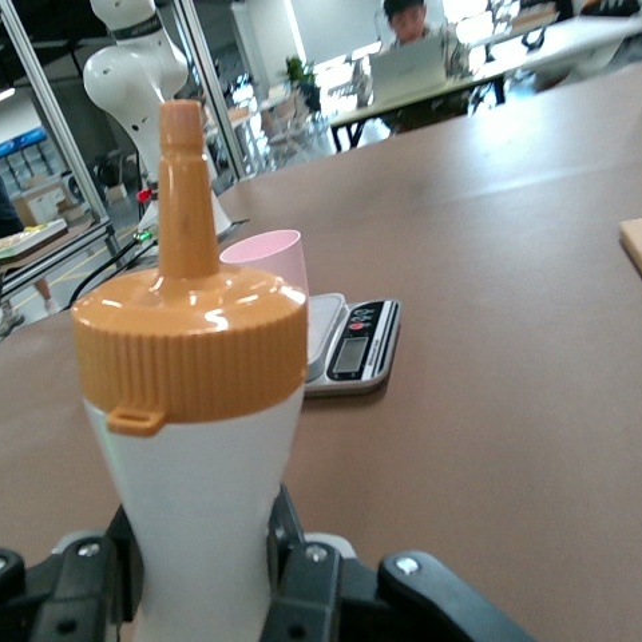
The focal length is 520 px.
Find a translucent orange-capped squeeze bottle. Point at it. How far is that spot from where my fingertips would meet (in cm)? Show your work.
Where the fingertips would meet: at (214, 511), depth ≈ 16.4 cm
Translucent orange-capped squeeze bottle: at (193, 344), depth ≈ 8.7 cm
Ahead = object depth − fingertip depth = 8.7 − 16.4 = -7.7 cm
Right of the fingertips ≈ 0.2 cm
Down from the fingertips ≈ -5.6 cm
Distance = √(ahead² + right² + down²) = √((-7.7)² + 0.2² + (-5.6)²) = 9.5 cm
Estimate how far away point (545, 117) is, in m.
1.124
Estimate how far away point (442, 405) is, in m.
0.380
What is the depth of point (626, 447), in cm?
29.6
